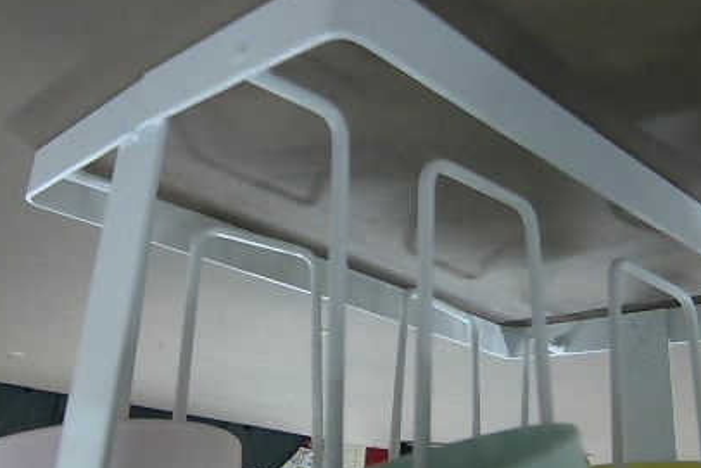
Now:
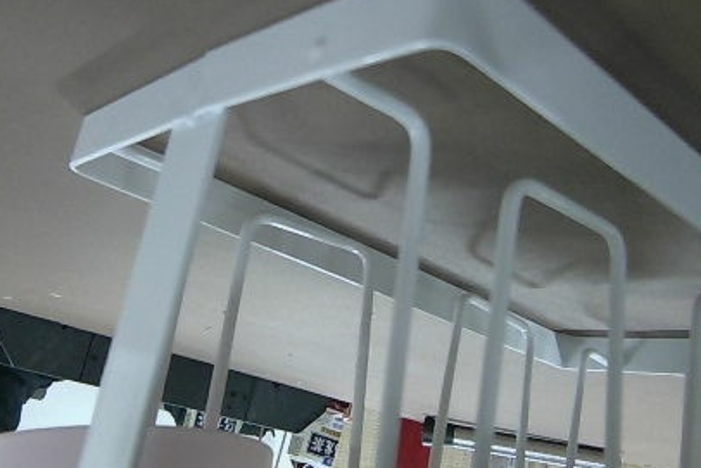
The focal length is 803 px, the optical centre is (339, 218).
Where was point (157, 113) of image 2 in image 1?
[104, 133]
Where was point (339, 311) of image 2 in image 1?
[297, 331]
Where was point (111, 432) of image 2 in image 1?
[86, 415]
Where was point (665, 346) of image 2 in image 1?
[600, 324]
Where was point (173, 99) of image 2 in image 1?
[117, 119]
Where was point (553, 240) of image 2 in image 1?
[479, 227]
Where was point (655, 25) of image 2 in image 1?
[521, 7]
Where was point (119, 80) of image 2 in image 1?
[66, 110]
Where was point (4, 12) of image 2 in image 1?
out of view
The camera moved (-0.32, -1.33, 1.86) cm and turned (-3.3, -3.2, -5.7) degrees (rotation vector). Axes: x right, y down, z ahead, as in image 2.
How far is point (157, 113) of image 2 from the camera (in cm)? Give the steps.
Same point in image 1: (104, 133)
Lens distortion: small
Corrected for the turn = (104, 133) rotated by (3.3, 3.2, 5.7) degrees = (162, 67)
Disparity in y = 67 - 113 = -46 px
Pixels from centre = 67 - 218 = -151 px
Depth = (focal length × move down - pixels from centre × move ahead) / disparity = (803 × (-1.33) - (-151) × 1.86) / (-46) = (-1067.99 - (-280.86)) / (-46) = -787.13 / (-46) = 17.1 cm
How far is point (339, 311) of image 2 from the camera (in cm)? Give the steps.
Same point in image 1: (297, 331)
Lens distortion: small
Corrected for the turn = (297, 331) rotated by (3.3, 3.2, 5.7) degrees = (333, 282)
Disparity in y = 282 - 311 = -29 px
Pixels from centre = 282 - 218 = 64 px
Depth = (focal length × move down - pixels from centre × move ahead) / disparity = (803 × (-1.33) - 64 × 1.86) / (-29) = (-1067.99 - 119.04) / (-29) = -1187.03 / (-29) = 40.9 cm
